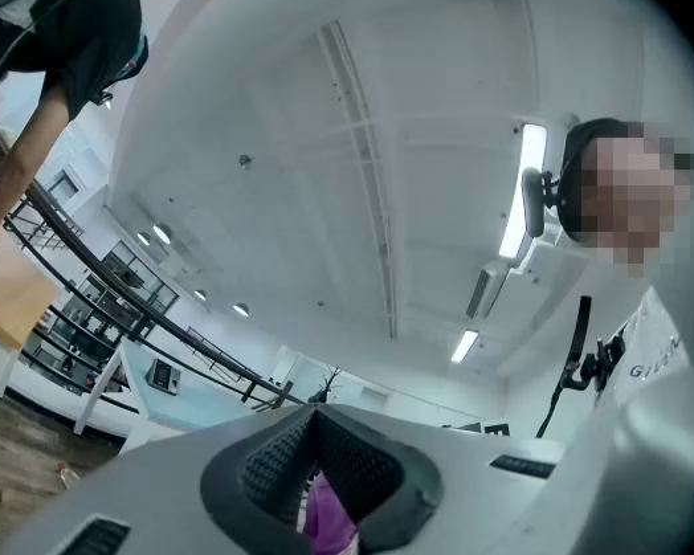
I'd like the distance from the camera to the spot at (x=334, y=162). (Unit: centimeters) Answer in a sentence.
The spot at (x=334, y=162) is at a depth of 254.0 centimeters.
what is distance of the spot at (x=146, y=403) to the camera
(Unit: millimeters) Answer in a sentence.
From the viewpoint of this photo, the spot at (x=146, y=403) is 412 millimeters away.
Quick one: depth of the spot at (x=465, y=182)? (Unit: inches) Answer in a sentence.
Along the camera's viewing axis, the spot at (x=465, y=182) is 83.2 inches out.
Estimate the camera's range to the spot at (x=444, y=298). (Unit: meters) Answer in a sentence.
The distance between the lens and the spot at (x=444, y=298) is 3.494 meters.
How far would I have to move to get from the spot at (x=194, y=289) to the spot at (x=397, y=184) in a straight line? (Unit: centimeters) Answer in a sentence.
The spot at (x=194, y=289) and the spot at (x=397, y=184) sit about 738.5 centimeters from each other.
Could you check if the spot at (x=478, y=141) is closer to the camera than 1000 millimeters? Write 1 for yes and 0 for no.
0
